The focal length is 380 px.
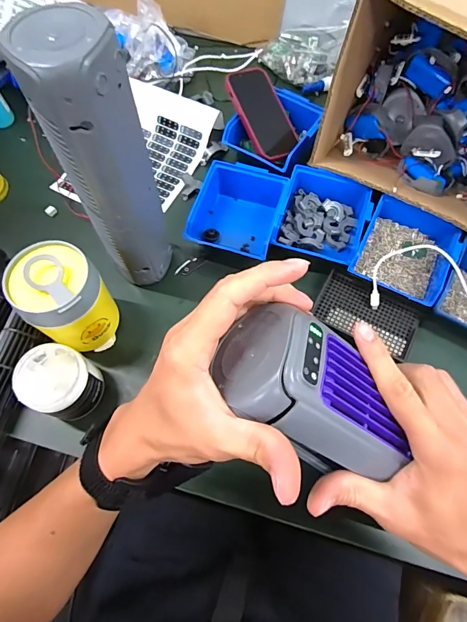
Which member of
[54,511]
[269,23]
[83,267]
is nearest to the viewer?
[54,511]

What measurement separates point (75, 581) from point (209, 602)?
0.640 ft

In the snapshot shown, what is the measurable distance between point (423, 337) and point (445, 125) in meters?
0.304

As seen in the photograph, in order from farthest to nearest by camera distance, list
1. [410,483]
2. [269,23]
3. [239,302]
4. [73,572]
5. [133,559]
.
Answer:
[269,23] → [133,559] → [73,572] → [410,483] → [239,302]

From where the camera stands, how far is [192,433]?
22.8cm

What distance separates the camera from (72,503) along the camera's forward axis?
279mm

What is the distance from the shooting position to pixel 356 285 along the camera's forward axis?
0.520 metres

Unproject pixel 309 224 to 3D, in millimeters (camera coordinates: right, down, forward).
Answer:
(115, -131, 565)

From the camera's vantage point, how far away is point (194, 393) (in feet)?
0.735

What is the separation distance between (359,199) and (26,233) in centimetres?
50.6

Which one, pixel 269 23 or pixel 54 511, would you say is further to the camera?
pixel 269 23

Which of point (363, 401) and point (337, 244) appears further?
point (337, 244)

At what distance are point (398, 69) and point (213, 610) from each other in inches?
29.74

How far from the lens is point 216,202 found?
592 millimetres

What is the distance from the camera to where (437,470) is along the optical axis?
22.9 centimetres

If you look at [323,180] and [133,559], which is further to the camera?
[323,180]

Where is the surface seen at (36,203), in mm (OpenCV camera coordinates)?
(-316, -173, 607)

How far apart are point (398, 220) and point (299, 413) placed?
0.431 metres

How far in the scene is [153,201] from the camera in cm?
43.3

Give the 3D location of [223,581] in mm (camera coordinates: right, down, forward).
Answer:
(-13, 333, 464)

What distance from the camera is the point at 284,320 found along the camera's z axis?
0.235 meters

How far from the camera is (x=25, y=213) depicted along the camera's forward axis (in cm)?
60.1

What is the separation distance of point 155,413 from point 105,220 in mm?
245
